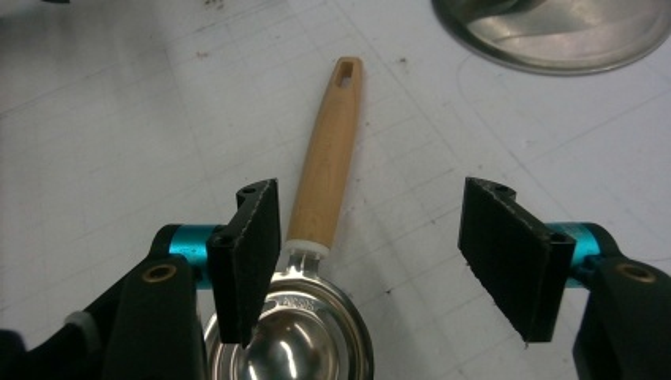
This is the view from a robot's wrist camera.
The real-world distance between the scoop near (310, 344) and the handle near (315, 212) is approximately two inches.
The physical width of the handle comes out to one inch.
